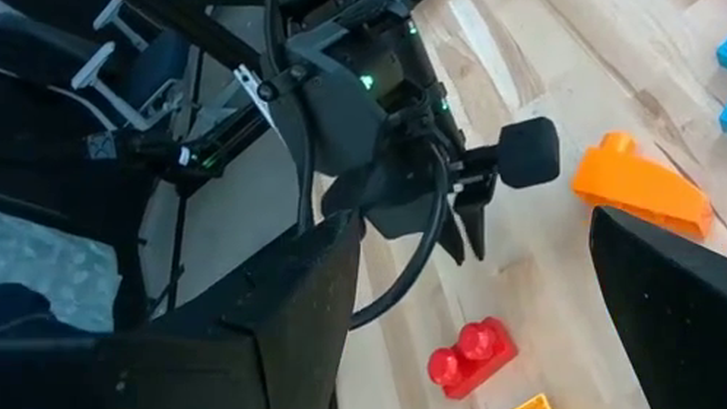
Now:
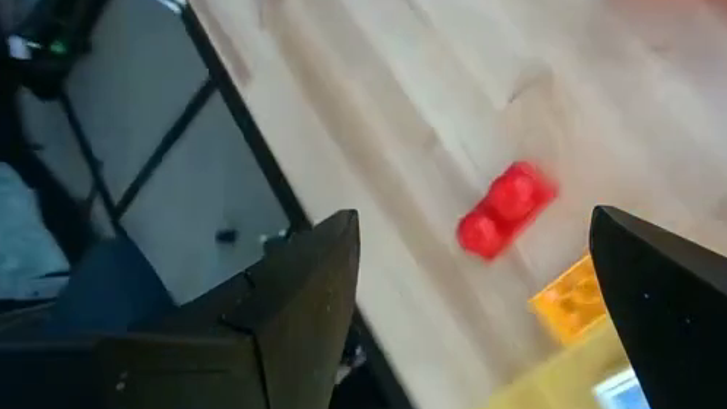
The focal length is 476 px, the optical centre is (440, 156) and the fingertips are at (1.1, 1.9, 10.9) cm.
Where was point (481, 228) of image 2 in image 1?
[446, 363]
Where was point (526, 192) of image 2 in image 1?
[488, 341]
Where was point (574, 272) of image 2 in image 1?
[526, 407]
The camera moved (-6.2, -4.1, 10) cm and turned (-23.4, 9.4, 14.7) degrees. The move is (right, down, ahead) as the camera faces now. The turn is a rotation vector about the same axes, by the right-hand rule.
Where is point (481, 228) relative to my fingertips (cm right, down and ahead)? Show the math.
Match in image 1: (446, 363)
Lens distortion: small
With the camera's turn undone = (446, 363) rotated by (23.4, -9.4, -14.7) degrees = (395, 161)
Shift in x = 395 − 481 = -86 px
Pixels from centre = 395 − 440 = -45 px
Depth = (focal length × move right − pixels from centre × move ahead) / shift = (476 × (-6.2) − (-45) × 10) / (-86) = (-2951.2 − (-450)) / (-86) = -2501.2 / (-86) = 29.1 cm
Right of the camera = (x − centre x) × depth / focal length = (481 − 440) × 29.1 / 476 = 2.5 cm
Down from the camera = (y − centre y) × depth / focal length = (228 − 156) × 29.1 / 476 = 4.4 cm
From the fingertips = (right, down, depth) − fingertips = (2.5, 4.4, 29.1) − (1.1, 1.9, 10.9) = (1.4, 2.5, 18.2) cm
Is that point where the fingertips would close? no
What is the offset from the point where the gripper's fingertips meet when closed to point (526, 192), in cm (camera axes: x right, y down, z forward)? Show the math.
Match in image 1: (488, 341)
Lens distortion: small
With the camera's turn undone = (488, 341) rotated by (23.4, -9.4, -14.7) degrees = (427, 132)
Shift in x = 427 − 526 = -99 px
Pixels from centre = 427 − 440 = -13 px
Depth = (focal length × move right − pixels from centre × move ahead) / shift = (476 × (-6.2) − (-13) × 10) / (-99) = (-2951.2 − (-130)) / (-99) = -2821.2 / (-99) = 28.5 cm
Right of the camera = (x − centre x) × depth / focal length = (526 − 440) × 28.5 / 476 = 5.1 cm
Down from the camera = (y − centre y) × depth / focal length = (192 − 156) × 28.5 / 476 = 2.2 cm
From the fingertips = (right, down, depth) − fingertips = (5.1, 2.2, 28.5) − (1.1, 1.9, 10.9) = (4.0, 0.3, 17.6) cm
Is that point where the fingertips would close? no
